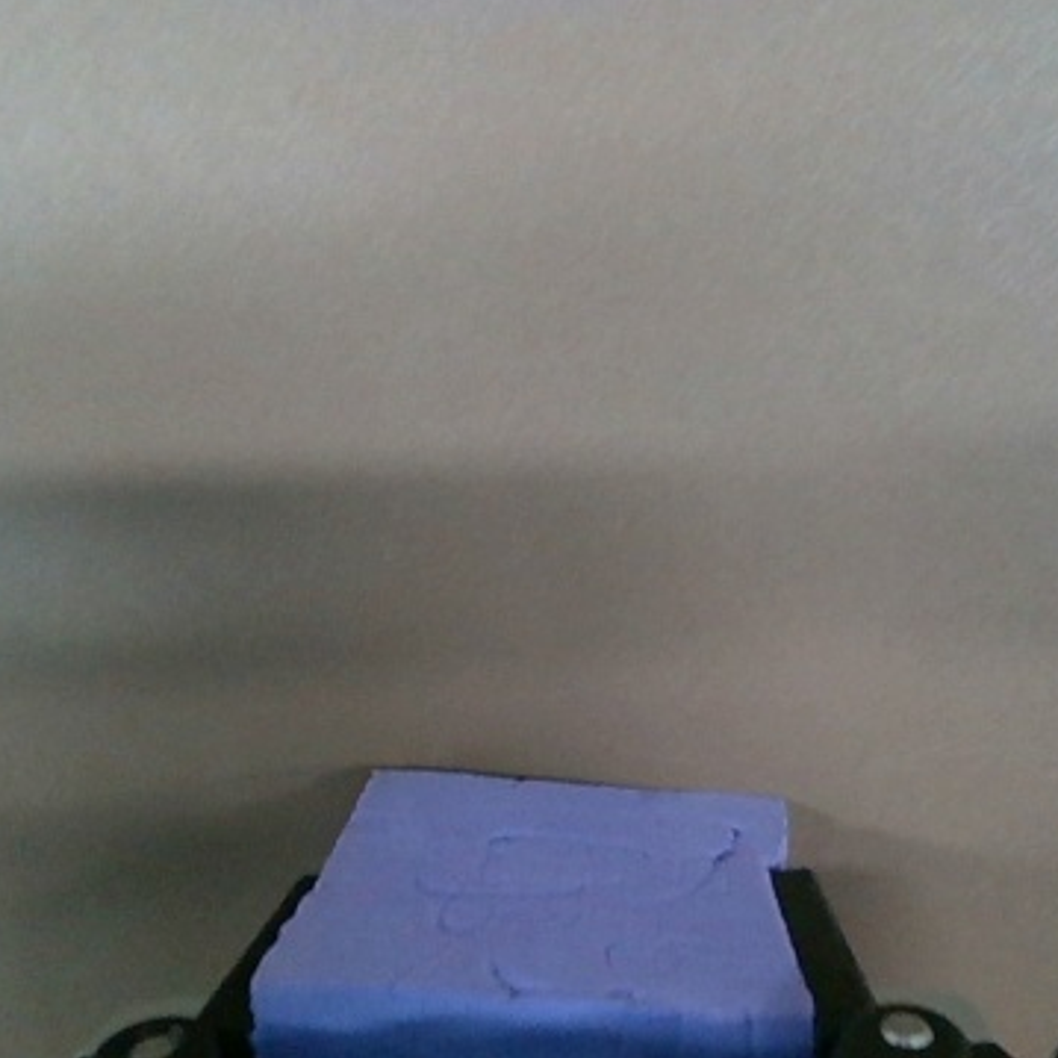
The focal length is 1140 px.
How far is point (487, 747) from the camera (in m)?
0.170
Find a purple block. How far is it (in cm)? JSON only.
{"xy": [531, 994], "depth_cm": 11.7}
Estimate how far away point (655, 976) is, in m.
0.121
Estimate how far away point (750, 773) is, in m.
0.167
